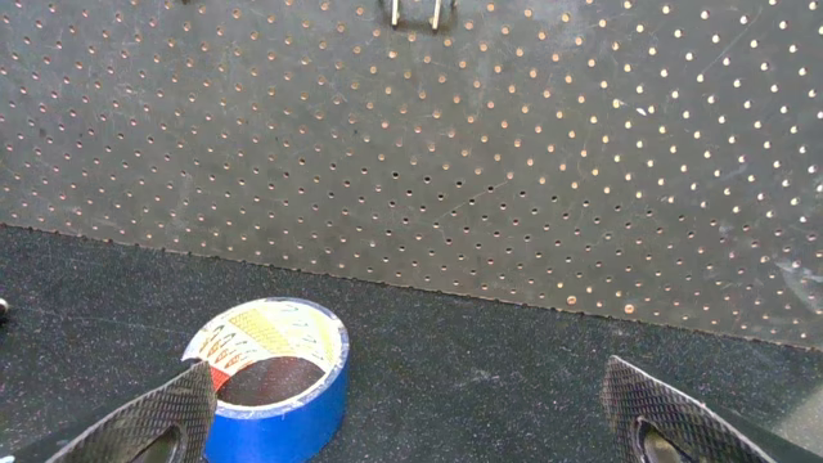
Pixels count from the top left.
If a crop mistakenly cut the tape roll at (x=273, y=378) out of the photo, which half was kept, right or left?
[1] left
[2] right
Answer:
2
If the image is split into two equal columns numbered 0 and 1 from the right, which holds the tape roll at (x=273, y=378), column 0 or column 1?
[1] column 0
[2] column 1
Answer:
2
